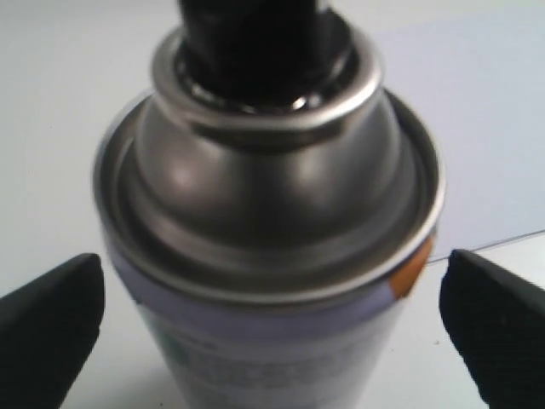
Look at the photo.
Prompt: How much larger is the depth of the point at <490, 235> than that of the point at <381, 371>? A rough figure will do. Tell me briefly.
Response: Looks like 4 centimeters.

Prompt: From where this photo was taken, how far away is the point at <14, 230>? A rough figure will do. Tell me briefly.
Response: Roughly 23 centimeters.

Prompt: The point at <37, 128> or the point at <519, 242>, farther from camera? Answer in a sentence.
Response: The point at <37, 128> is further.

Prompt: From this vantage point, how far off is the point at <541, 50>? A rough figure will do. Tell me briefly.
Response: Around 34 centimeters.

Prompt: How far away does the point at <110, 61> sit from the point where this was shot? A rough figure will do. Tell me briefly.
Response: Close to 34 centimeters.

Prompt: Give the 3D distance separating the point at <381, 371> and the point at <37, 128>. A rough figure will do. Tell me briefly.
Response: Somewhere around 26 centimeters.

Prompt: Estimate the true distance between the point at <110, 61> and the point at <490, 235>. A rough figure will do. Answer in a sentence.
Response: I'd say 30 centimeters.

